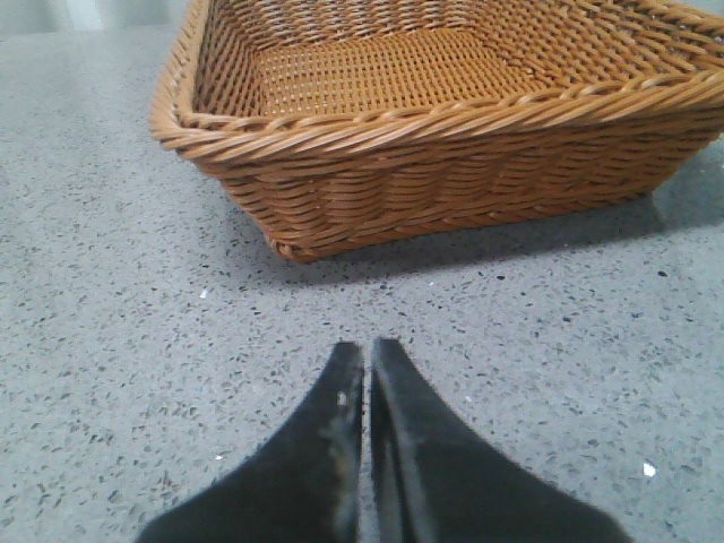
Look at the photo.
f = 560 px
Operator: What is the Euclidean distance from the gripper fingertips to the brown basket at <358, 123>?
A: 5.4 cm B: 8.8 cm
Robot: B: 8.8 cm
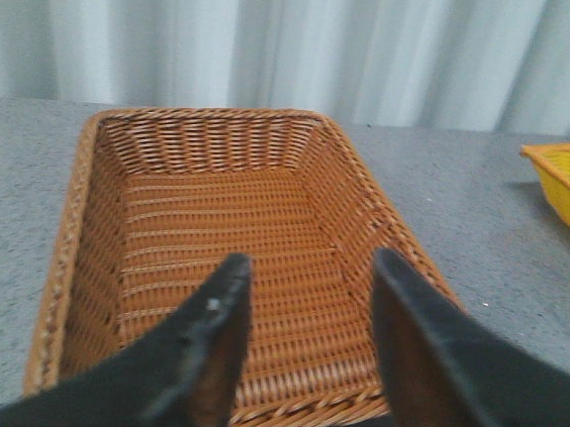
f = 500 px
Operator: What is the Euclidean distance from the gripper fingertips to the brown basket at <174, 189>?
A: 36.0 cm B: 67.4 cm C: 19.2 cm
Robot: A: 36.0 cm
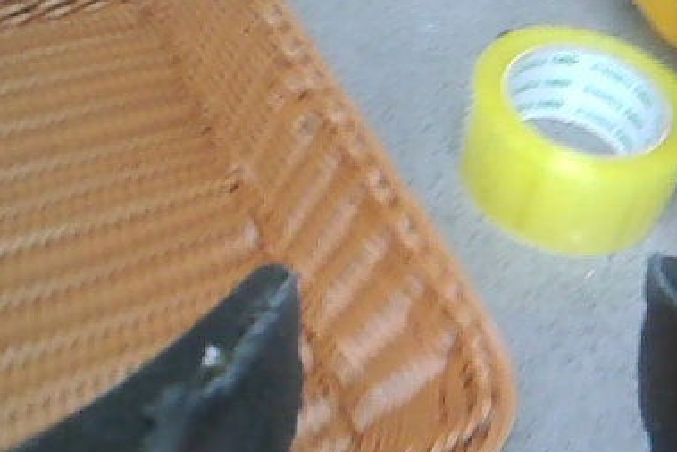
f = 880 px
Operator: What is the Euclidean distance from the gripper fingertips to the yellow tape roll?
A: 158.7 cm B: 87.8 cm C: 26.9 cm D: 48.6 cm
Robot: C: 26.9 cm
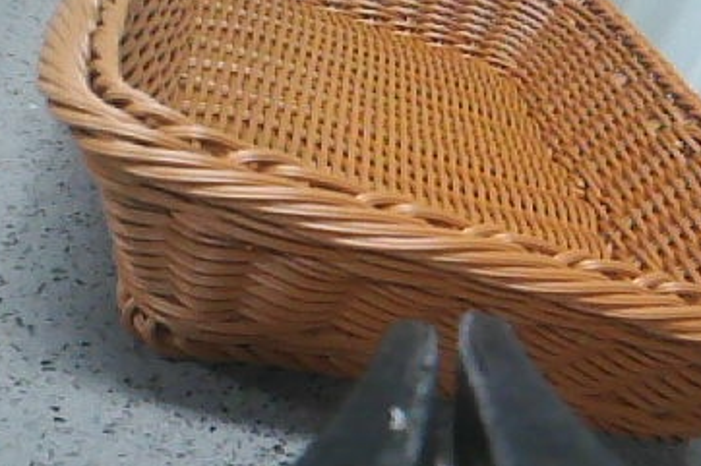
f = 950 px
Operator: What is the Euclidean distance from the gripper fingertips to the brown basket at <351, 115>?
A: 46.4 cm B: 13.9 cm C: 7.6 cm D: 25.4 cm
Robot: D: 25.4 cm
